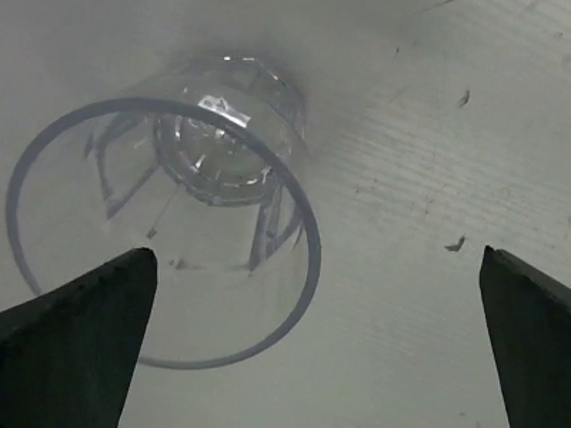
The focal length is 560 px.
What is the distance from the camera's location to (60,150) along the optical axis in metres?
0.242

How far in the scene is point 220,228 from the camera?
0.823ft

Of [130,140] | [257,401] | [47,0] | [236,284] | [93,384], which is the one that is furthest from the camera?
[257,401]

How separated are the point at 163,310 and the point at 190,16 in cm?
14.0

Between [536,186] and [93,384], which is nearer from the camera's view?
[93,384]

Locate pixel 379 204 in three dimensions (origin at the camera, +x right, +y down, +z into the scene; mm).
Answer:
(40, -4, 235)

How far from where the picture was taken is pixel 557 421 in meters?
0.094

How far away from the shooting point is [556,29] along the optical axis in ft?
0.629

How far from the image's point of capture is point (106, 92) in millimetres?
227

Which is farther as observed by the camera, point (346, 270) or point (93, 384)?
point (346, 270)

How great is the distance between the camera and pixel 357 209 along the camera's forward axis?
0.238 metres

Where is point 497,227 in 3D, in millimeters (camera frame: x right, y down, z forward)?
(92, 6, 233)

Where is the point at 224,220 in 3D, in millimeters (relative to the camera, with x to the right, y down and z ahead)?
(-26, 3, 249)

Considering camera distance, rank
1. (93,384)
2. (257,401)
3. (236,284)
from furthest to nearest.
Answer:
(257,401)
(236,284)
(93,384)

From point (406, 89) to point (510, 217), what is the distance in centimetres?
7.3

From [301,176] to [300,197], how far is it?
0.40 inches

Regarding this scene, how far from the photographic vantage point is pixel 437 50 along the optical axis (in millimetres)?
202

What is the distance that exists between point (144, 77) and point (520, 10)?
14.5 cm

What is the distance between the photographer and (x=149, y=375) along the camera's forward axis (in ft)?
0.981

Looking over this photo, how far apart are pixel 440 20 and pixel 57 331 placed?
0.534 feet

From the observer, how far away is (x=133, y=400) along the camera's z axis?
308mm

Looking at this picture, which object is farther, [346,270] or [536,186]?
[346,270]
